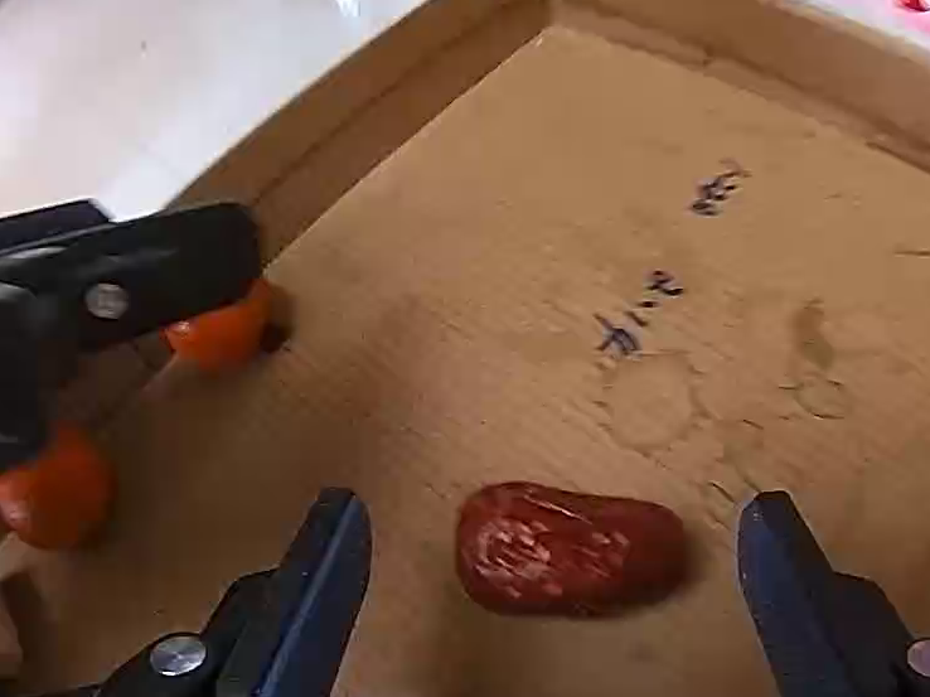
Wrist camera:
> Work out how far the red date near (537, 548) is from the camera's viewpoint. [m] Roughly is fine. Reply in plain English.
The red date near (537, 548) sits about 0.14 m away.
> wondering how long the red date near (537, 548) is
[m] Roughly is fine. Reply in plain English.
About 0.04 m, I think.
